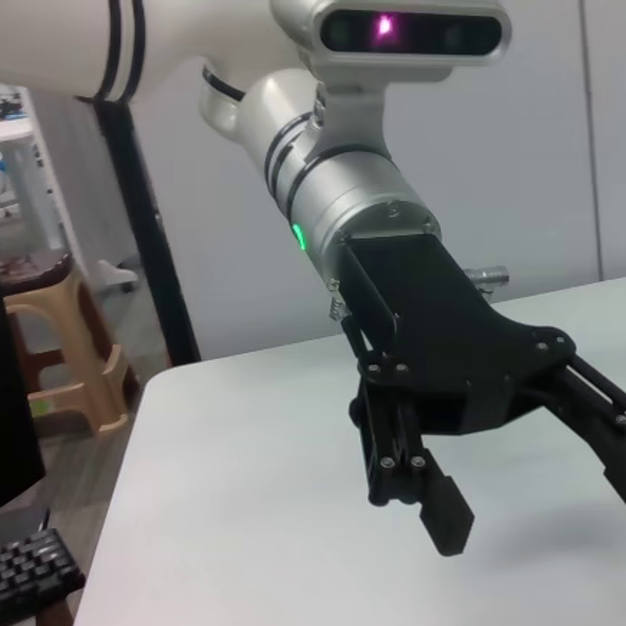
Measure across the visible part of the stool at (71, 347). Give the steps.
Physical size ≈ 46.9 cm
Edge pixels: (48, 252), (92, 429)
Size in pixels = √((92 - 48)² + (429 - 252)²) = 182 px
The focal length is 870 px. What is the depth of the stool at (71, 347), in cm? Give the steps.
Depth = focal length · physical size / size in pixels = 870 · 46.9 / 182 = 224.2 cm
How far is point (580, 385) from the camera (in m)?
0.37
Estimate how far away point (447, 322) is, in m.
0.36
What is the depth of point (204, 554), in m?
0.50
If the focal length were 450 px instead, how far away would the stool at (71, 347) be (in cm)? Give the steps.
Depth = focal length · physical size / size in pixels = 450 · 46.9 / 182 = 116.0 cm
